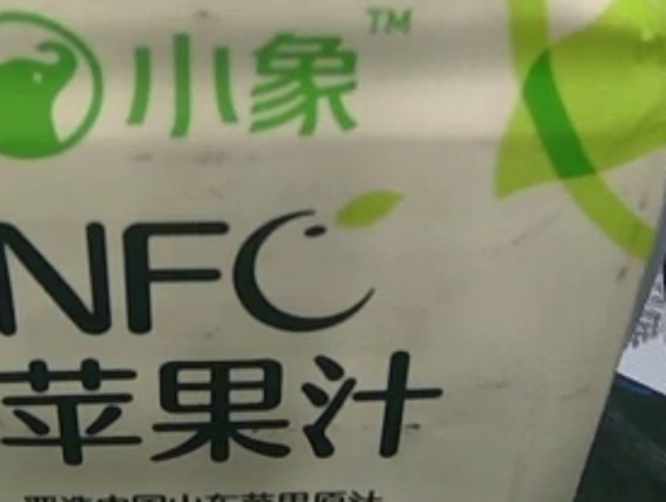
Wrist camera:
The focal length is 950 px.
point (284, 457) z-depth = 7 cm
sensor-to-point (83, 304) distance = 6 cm
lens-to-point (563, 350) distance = 7 cm
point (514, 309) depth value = 7 cm
